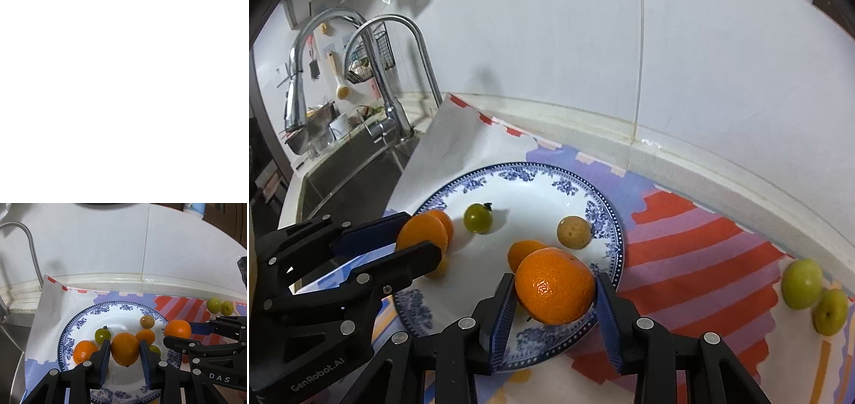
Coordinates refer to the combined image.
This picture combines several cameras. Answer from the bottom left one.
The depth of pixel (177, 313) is 26.3 centimeters.
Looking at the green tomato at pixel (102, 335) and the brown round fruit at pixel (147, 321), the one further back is the brown round fruit.
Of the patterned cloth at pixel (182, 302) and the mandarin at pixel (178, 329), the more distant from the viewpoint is the patterned cloth.
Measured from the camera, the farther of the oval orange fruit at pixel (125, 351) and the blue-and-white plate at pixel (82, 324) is the blue-and-white plate.
